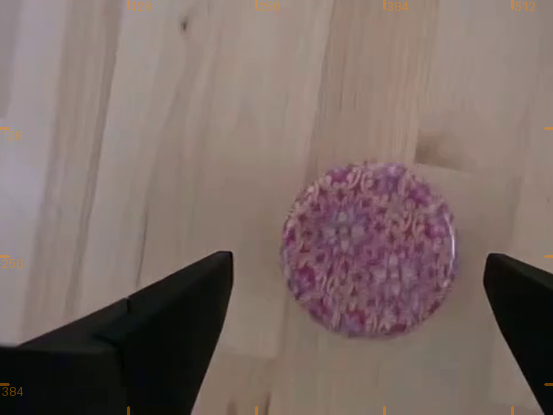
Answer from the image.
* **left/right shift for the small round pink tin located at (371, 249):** Right by 4 mm
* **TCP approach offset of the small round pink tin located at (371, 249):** 15 mm
